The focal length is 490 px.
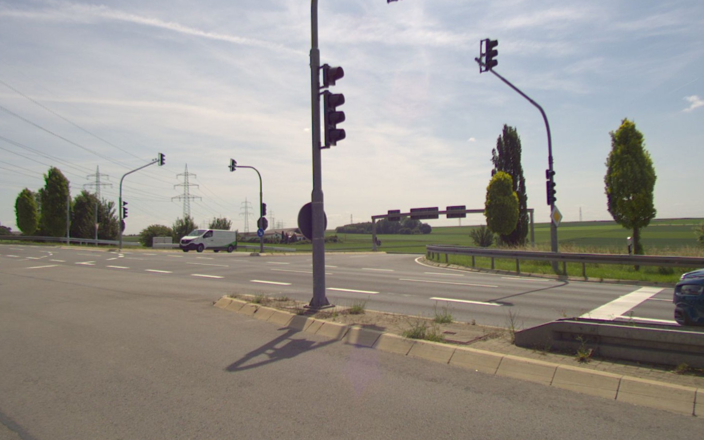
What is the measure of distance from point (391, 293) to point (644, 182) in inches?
534

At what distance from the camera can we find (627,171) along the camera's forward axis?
1971 cm

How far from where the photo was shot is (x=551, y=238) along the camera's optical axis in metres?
18.5

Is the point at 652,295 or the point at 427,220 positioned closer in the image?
the point at 652,295

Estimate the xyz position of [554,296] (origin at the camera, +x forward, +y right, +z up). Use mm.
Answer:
(11853, 4756, -1739)

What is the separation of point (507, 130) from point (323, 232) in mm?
39685

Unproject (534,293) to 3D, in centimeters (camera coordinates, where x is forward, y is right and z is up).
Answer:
(1229, 445, -174)

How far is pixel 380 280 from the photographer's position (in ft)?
49.2

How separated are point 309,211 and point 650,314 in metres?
6.14

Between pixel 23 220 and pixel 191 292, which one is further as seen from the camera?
pixel 23 220

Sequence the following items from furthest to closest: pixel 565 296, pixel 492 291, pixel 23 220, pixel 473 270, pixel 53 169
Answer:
pixel 23 220
pixel 53 169
pixel 473 270
pixel 492 291
pixel 565 296

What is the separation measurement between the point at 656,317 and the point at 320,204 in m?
6.18

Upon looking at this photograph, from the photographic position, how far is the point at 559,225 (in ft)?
60.5

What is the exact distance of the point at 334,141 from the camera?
7629 mm

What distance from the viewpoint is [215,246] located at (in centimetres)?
4079

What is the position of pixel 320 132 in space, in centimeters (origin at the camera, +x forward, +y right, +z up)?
(778, -51, 136)

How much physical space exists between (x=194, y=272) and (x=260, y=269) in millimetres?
2720

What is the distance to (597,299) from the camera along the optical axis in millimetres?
11165

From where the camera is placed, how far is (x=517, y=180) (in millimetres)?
43819

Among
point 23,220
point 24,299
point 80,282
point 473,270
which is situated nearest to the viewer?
point 24,299

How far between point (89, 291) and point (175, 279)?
3794mm

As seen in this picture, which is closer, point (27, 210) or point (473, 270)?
point (473, 270)

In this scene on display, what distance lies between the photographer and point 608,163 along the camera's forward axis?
20943mm
